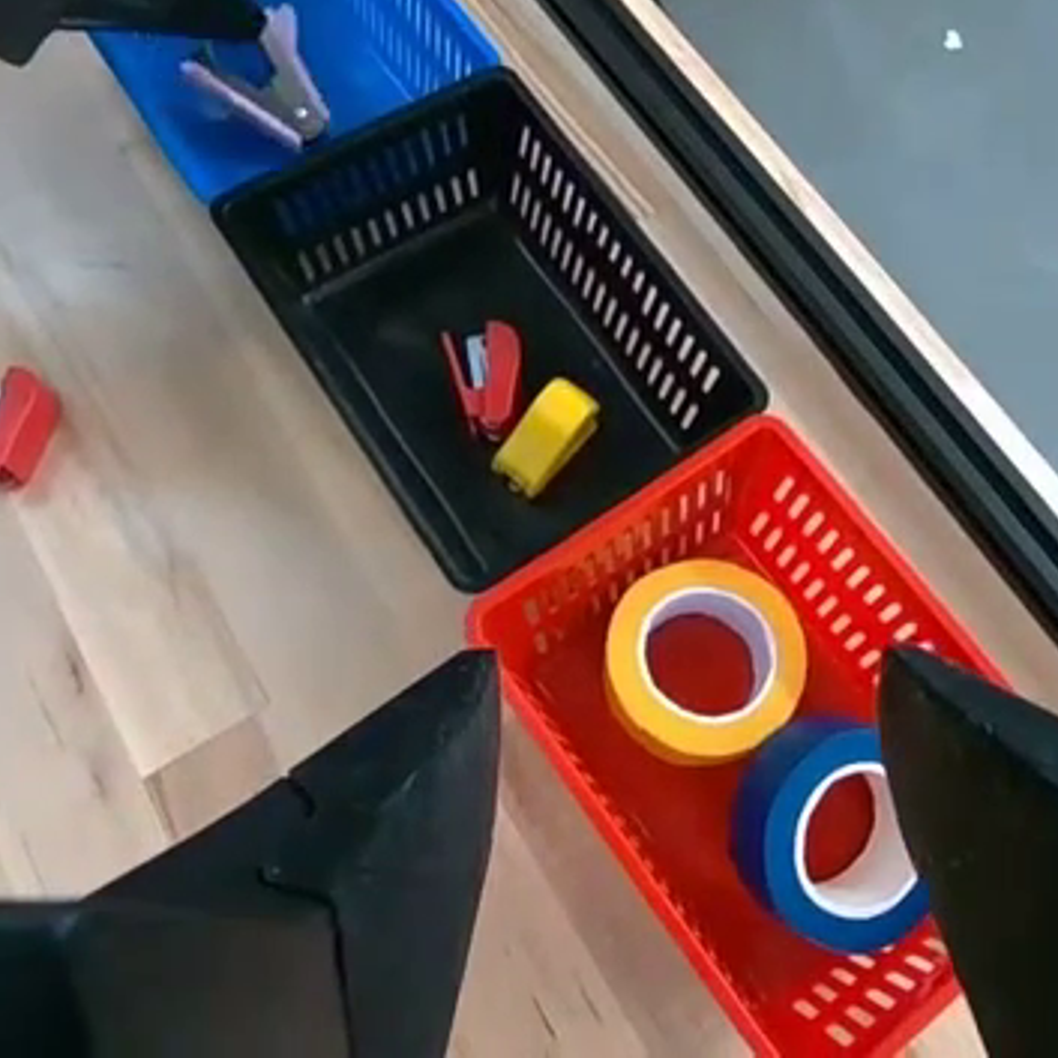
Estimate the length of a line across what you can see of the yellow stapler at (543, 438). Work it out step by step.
Real size ≈ 3.7 cm
Edge pixels: (509, 478), (582, 394)
Size in the image = √((582 − 509)² + (478 − 394)²) = 111 px
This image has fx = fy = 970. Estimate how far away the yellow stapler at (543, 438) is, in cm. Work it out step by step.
Depth = focal length × real size / size in the image = 970 × 3.7 / 111 = 32.3 cm
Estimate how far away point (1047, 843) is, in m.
0.073
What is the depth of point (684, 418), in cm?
33.7
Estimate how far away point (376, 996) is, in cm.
6.6
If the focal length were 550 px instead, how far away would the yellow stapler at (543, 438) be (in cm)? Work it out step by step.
Depth = focal length × real size / size in the image = 550 × 3.7 / 111 = 18.3 cm
